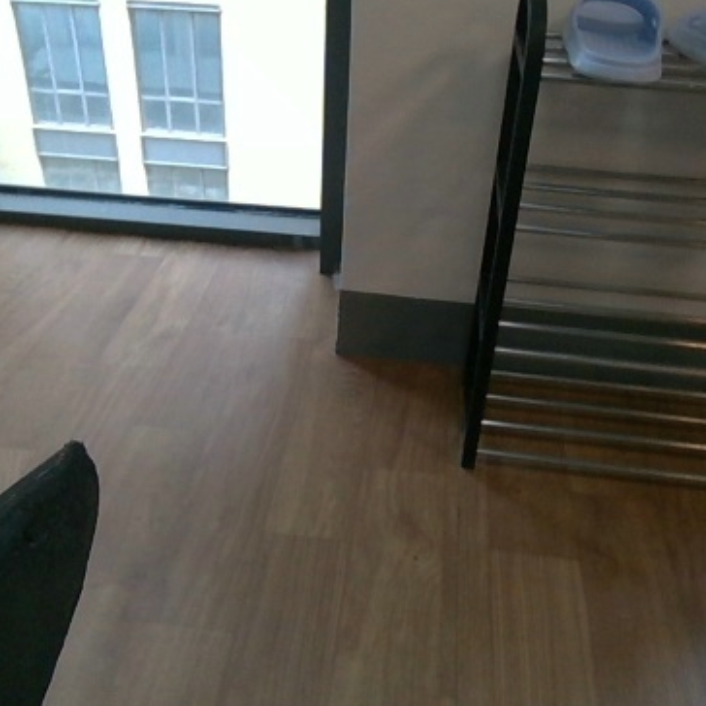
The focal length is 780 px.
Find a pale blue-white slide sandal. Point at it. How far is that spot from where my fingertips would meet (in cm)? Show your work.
Where the fingertips would meet: at (403, 470), depth ≈ 10.2 cm
Pale blue-white slide sandal: at (613, 30), depth ≈ 78.5 cm
Forward = object depth - fingertip depth = 78.5 - 10.2 = 68.3 cm
Right of the fingertips ≈ 27.5 cm
Down from the fingertips ≈ -30.3 cm
Distance = √(forward² + right² + down²) = √(68.3² + 27.5² + (-30.3)²) = 79.6 cm
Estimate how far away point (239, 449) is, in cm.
97.2
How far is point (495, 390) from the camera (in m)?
1.068
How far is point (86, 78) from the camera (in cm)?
152.2
